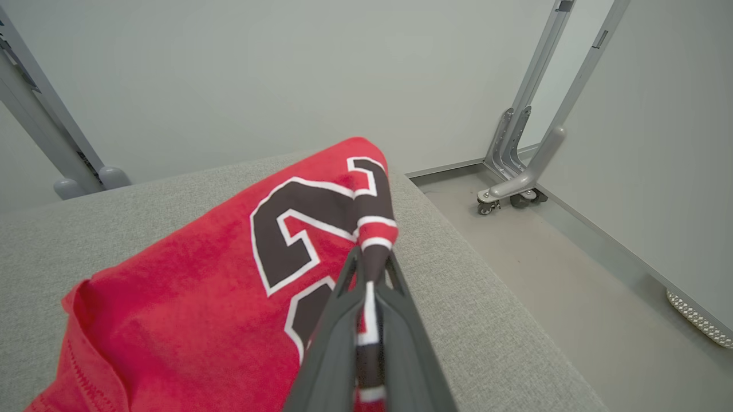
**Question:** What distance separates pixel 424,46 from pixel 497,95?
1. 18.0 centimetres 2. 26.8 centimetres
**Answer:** 2.

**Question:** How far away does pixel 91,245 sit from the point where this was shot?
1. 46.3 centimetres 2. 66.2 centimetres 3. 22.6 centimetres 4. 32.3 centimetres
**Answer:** 3.

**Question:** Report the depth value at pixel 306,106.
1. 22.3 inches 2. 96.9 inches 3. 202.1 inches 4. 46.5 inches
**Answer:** 1.

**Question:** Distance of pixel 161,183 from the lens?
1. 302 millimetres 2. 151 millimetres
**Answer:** 1.

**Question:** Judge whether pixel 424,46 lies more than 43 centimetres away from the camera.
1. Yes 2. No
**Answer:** 1.

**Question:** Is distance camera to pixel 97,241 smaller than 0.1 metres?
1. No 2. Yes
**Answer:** 1.

